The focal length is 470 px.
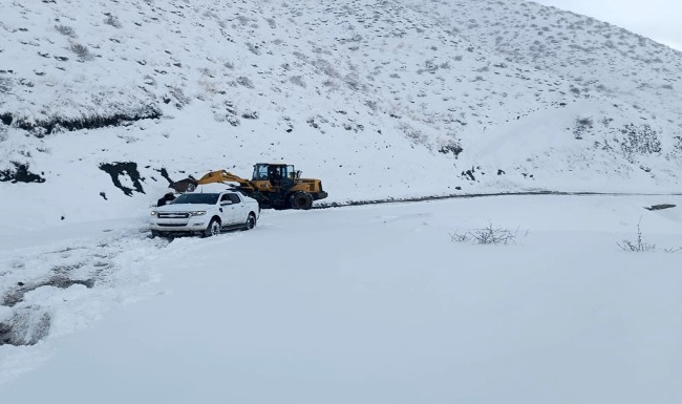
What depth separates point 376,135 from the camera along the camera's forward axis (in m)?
36.3

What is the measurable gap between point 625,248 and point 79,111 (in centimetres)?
2121

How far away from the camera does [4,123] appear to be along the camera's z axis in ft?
59.9

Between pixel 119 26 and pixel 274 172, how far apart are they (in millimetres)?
15963

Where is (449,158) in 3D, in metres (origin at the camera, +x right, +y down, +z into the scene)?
(8.78, -3.48, 39.10)

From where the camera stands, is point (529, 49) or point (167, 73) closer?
point (167, 73)

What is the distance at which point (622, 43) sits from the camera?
65741mm

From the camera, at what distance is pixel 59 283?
29.1ft

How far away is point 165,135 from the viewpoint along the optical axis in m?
23.5

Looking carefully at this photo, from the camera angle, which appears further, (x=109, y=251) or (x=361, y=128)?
(x=361, y=128)

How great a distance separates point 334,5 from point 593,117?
109 ft

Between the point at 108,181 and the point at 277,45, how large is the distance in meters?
26.9

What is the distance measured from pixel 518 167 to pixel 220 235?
3246 centimetres

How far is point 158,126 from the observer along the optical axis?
77.7 feet

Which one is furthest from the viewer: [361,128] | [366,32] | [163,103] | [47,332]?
[366,32]

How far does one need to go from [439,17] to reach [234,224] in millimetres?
62455

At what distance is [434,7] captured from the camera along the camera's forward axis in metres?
72.6

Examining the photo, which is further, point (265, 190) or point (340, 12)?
point (340, 12)

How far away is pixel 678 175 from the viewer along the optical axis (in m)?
41.7

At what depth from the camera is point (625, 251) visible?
1066 centimetres

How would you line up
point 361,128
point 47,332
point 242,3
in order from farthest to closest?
point 242,3, point 361,128, point 47,332

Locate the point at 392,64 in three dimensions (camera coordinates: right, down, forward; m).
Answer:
(5.59, -14.92, 52.24)

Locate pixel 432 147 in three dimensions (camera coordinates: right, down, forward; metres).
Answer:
(7.43, -4.43, 39.15)
